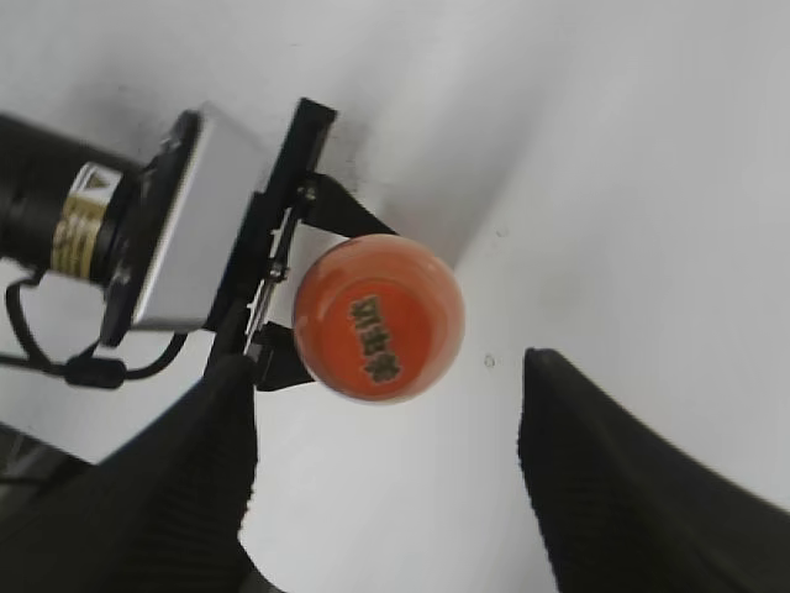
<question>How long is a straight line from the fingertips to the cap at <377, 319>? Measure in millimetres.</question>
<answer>27 mm</answer>
